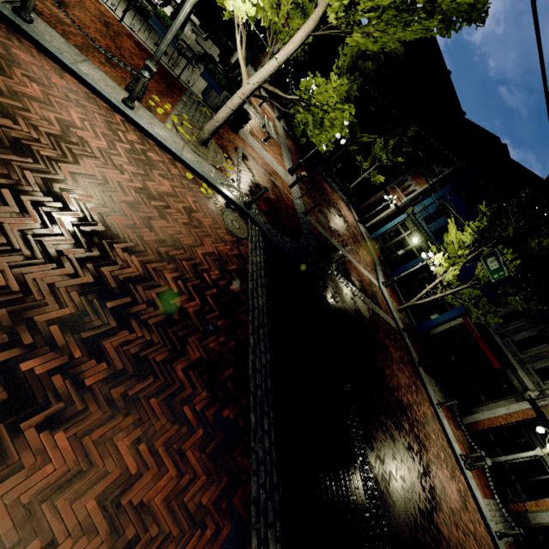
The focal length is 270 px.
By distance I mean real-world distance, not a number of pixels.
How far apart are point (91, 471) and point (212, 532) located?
158 cm

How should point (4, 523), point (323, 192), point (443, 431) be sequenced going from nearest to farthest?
point (4, 523), point (443, 431), point (323, 192)

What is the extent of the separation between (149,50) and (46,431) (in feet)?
36.3

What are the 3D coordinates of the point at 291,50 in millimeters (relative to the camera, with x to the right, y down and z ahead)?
(387, -5184, 6344)

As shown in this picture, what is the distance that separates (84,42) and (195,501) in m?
9.29

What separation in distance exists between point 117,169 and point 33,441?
14.6ft

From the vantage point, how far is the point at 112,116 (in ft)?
19.3

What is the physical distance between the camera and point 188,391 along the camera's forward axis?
3.85 m

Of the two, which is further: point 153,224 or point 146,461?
point 153,224

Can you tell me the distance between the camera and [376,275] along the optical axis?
732 inches

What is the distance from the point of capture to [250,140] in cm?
1230

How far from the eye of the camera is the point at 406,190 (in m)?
26.3

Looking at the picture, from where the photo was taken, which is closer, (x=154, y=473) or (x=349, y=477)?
(x=154, y=473)

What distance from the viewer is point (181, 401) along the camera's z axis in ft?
12.1

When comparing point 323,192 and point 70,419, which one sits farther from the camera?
point 323,192

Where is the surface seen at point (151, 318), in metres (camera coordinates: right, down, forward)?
(-1.80, 0.65, 4.02)

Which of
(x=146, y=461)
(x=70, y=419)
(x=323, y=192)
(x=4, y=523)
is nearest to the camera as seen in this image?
(x=4, y=523)

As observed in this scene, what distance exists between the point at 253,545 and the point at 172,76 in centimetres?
1217

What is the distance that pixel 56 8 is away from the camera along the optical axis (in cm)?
622

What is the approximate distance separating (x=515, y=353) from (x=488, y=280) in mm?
4758

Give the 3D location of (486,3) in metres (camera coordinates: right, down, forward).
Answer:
(4.01, -5.11, 5.18)

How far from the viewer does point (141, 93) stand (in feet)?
21.9

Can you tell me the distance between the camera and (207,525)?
3.16m
